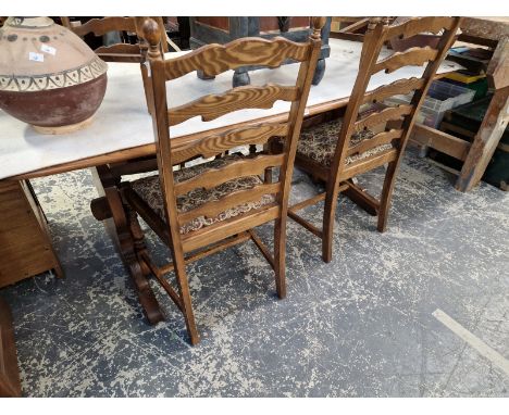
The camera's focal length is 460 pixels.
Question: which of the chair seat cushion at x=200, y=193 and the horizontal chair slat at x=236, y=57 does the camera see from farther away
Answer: The chair seat cushion.

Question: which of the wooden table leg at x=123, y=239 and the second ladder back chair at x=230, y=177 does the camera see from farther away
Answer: The wooden table leg.

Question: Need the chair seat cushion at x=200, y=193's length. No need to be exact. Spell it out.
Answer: Forty-four centimetres.

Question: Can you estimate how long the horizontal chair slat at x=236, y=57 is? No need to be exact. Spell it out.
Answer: Thirty-four centimetres.

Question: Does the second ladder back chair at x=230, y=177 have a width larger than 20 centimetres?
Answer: Yes.

